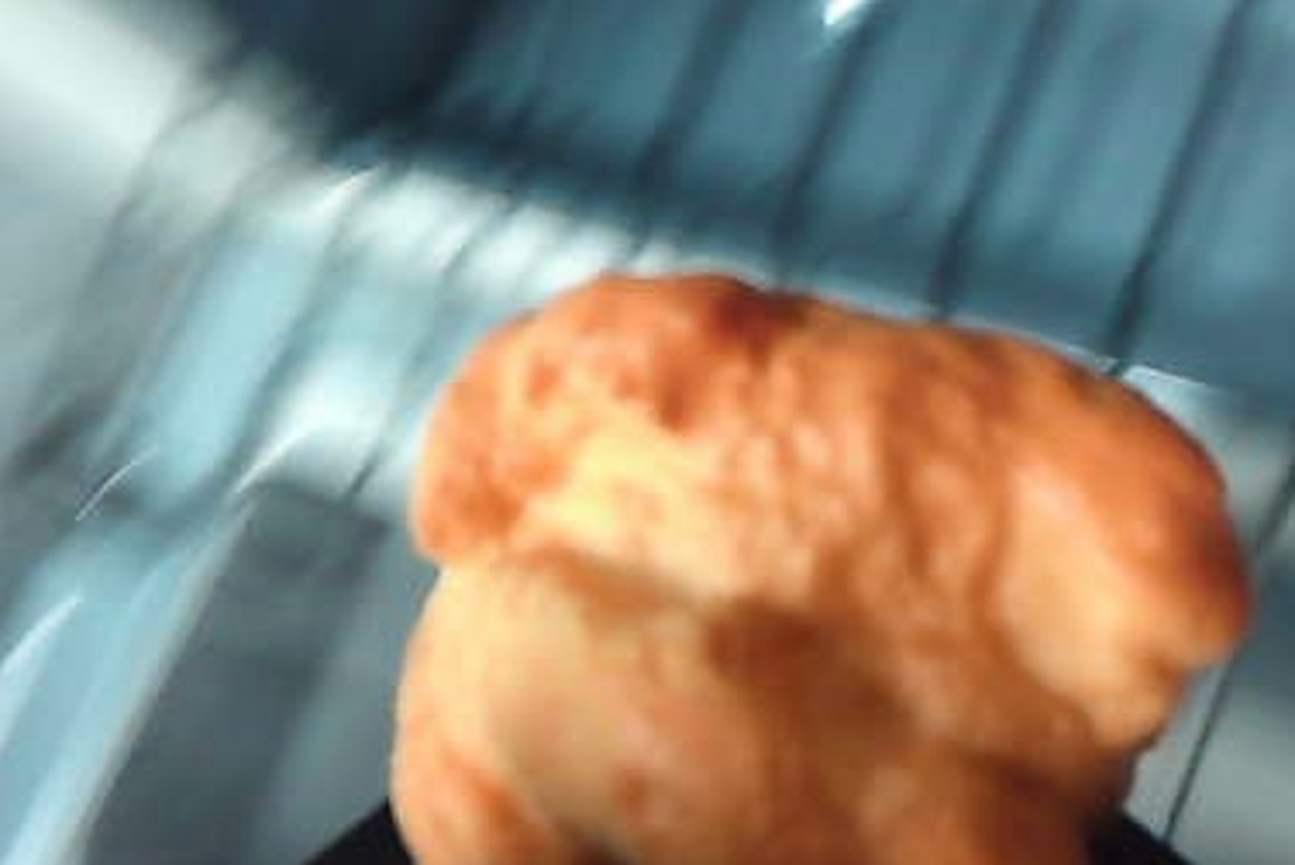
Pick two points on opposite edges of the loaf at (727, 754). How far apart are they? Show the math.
Physical size ≈ 4.6 cm
Edges: (394, 754), (1141, 754)
Size in pixels = 1141 − 394 = 747 px
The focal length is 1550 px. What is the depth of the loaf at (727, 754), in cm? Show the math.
Distance = focal length × physical size / size in pixels = 1550 × 4.6 / 747 = 9.5 cm
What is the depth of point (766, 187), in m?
0.28
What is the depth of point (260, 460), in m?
0.33
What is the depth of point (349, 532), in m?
0.31
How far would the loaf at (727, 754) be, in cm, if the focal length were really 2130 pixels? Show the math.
Distance = focal length × physical size / size in pixels = 2130 × 4.6 / 747 = 13.1 cm
